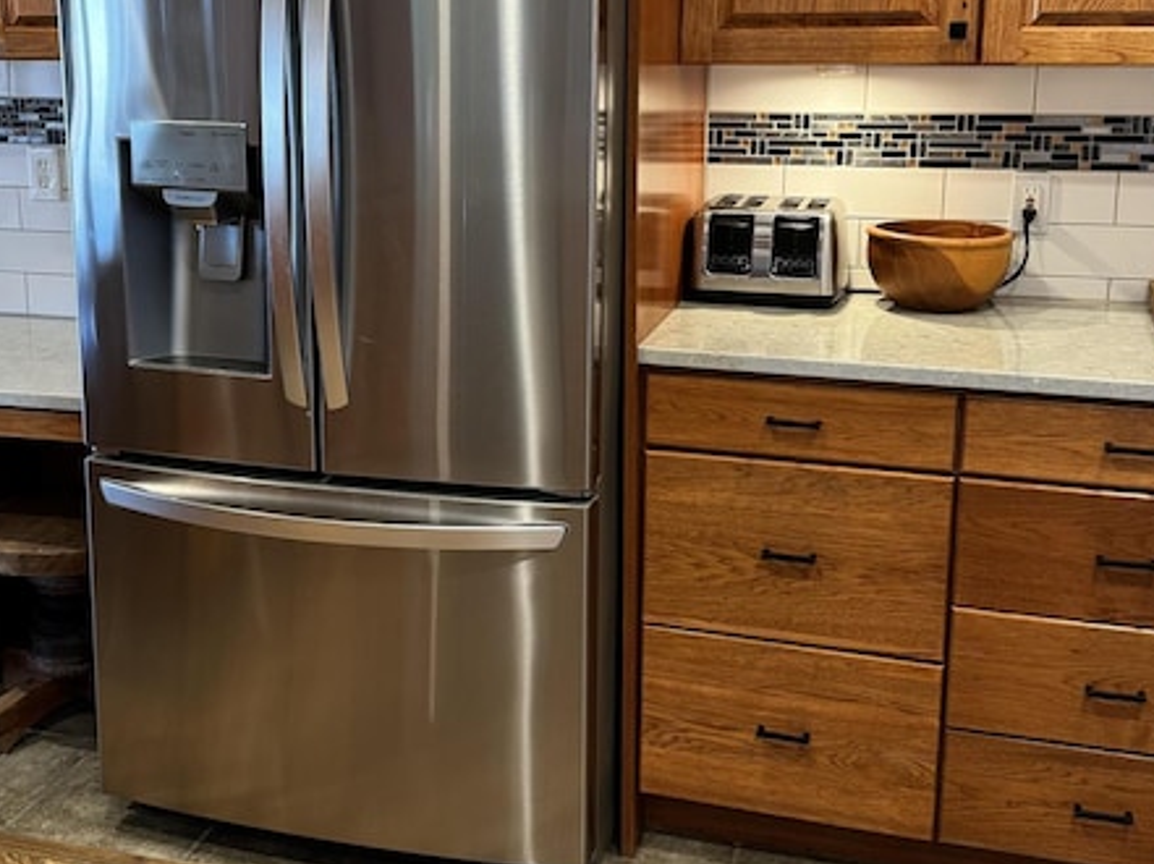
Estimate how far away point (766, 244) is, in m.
2.723
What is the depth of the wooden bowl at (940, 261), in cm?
266.4
